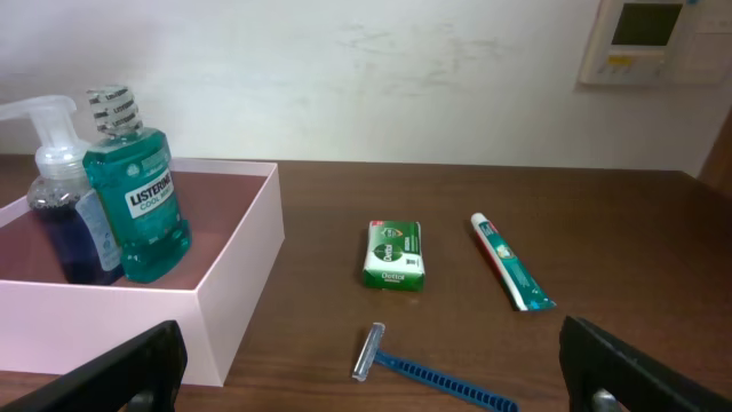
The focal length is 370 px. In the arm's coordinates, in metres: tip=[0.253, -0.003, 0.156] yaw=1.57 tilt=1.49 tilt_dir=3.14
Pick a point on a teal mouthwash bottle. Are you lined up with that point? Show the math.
Teal mouthwash bottle: pixel (126, 160)
Spot straight below the gripper: below the image
Offset right in the image ≈ -0.194 m
Offset up in the image ≈ 0.213 m
Image right, in the arm's axes = (cos(yaw), sin(yaw)) = (cos(1.57), sin(1.57)) = (0.001, 1.000)
Image up, in the arm's axes = (-sin(yaw), cos(yaw)) = (-1.000, 0.001)
Move = offset right × image right + offset up × image up = -0.194 × (0.001, 1.000) + 0.213 × (-1.000, 0.001) = (-0.213, -0.194) m
Goal = tip + move = (0.253, -0.003) + (-0.213, -0.194) = (0.040, -0.197) m
Distance to move = √((-0.213)² + (-0.194)²) = 0.288 m
Lined up (within 0.02 m)? 0.288 ≥ 0.02, so no
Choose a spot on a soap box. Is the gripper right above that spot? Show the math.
Soap box: pixel (392, 264)
Spot straight below the gripper: below the image
Offset right in the image ≈ 0.030 m
Offset up in the image ≈ 0.210 m
Image right, in the arm's axes = (cos(yaw), sin(yaw)) = (cos(1.57), sin(1.57)) = (0.001, 1.000)
Image up, in the arm's axes = (-sin(yaw), cos(yaw)) = (-1.000, 0.001)
Move = offset right × image right + offset up × image up = 0.030 × (0.001, 1.000) + 0.210 × (-1.000, 0.001) = (-0.210, 0.030) m
Goal = tip + move = (0.253, -0.003) + (-0.210, 0.030) = (0.043, 0.027) m
Distance to move = √((-0.210)² + 0.030²) = 0.212 m
Lined up (within 0.02 m)? 0.212 ≥ 0.02, so no
